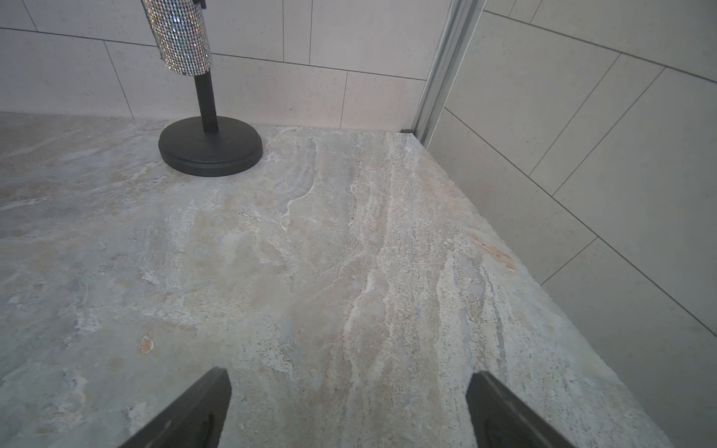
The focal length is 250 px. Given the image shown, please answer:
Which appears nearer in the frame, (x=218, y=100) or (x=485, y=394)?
(x=485, y=394)

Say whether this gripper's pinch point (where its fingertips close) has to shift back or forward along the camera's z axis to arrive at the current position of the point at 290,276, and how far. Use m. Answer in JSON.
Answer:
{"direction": "forward", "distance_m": 0.122}

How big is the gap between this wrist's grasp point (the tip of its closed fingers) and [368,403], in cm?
8.6

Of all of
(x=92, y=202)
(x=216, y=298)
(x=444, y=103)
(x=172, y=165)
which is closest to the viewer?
(x=216, y=298)

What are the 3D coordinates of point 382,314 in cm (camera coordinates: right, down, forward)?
(2.6, 6.4, 20.6)

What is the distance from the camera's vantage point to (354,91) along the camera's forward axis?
1.361 ft

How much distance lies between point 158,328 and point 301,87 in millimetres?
350

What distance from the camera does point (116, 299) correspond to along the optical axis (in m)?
0.180

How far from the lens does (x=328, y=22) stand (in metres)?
0.346

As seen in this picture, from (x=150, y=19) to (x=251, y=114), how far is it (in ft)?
0.667

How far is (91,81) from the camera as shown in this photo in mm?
311

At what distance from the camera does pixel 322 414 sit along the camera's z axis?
0.154m

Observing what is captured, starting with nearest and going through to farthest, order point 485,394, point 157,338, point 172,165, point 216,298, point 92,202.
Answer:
point 485,394
point 157,338
point 216,298
point 92,202
point 172,165

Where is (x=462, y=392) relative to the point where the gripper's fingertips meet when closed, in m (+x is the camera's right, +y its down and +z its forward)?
(0.077, 0.054, 0.080)

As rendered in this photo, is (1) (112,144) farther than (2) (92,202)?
Yes

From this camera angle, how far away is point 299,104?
40.3 centimetres

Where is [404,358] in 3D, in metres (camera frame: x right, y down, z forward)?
(0.040, 0.088, 0.185)

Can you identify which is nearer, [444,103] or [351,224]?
[351,224]

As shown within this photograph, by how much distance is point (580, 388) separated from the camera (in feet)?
0.626

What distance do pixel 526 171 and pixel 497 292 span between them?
164 mm

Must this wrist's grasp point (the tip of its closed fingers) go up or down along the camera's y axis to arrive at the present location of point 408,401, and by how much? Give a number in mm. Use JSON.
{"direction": "down", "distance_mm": 55}

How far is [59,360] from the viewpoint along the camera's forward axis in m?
0.150

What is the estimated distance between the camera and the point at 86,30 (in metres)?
0.284

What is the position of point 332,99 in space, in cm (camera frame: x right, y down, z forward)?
(-3.0, -20.1, 41.3)

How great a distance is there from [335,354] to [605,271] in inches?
10.78

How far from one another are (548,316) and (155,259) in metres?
0.350

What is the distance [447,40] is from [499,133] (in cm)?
17.1
